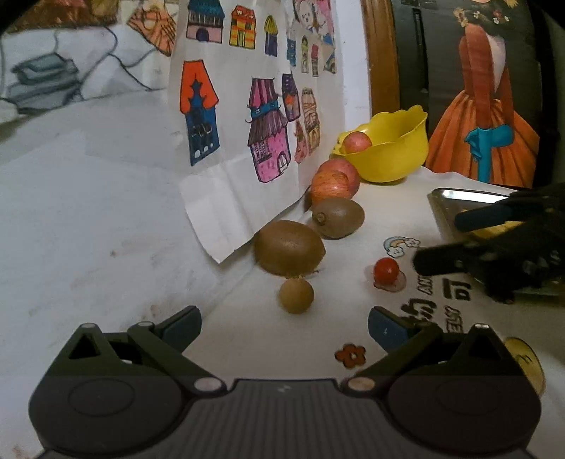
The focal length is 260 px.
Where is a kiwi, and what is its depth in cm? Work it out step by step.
Pixel: (336, 217)
Opposite edges: (329, 197), (347, 235)
Size in pixels = √((347 - 329)² + (235 - 197)²) = 42 px
Real size ≈ 4.8 cm
Distance = focal length × real size / size in pixels = 260 × 4.8 / 42 = 29.7 cm
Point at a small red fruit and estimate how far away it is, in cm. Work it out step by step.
Pixel: (385, 271)
Opposite edges: (386, 257), (386, 285)
Size in pixels = 285 - 257 = 28 px
Real size ≈ 2.5 cm
Distance = focal length × real size / size in pixels = 260 × 2.5 / 28 = 23.2 cm
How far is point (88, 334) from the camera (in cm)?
7.3
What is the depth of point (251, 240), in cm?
25.0
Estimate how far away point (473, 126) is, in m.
0.691
